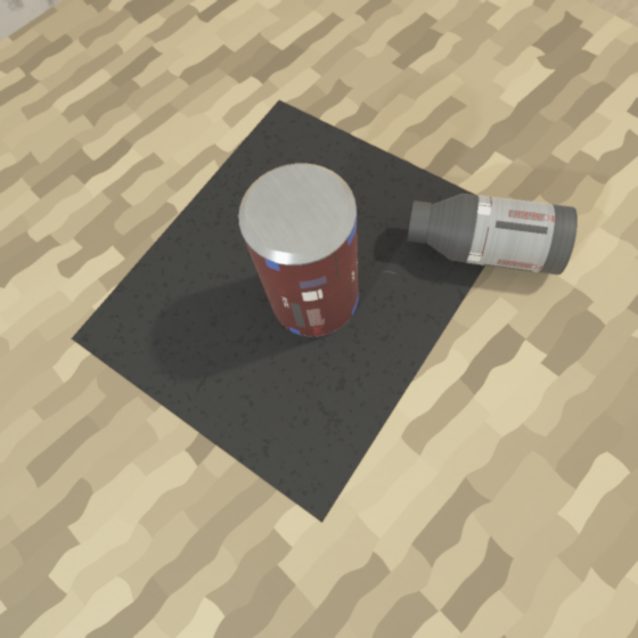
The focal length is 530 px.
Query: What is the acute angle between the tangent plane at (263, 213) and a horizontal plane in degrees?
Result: 0
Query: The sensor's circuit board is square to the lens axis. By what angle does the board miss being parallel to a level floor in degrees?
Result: 22
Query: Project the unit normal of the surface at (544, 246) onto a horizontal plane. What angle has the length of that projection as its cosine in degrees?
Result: 45
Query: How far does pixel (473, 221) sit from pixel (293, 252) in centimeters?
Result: 15.0
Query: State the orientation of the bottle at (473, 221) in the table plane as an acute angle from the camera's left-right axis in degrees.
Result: 12
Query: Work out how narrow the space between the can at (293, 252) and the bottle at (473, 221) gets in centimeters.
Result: 4.6
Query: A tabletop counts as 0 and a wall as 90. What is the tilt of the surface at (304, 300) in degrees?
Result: 90
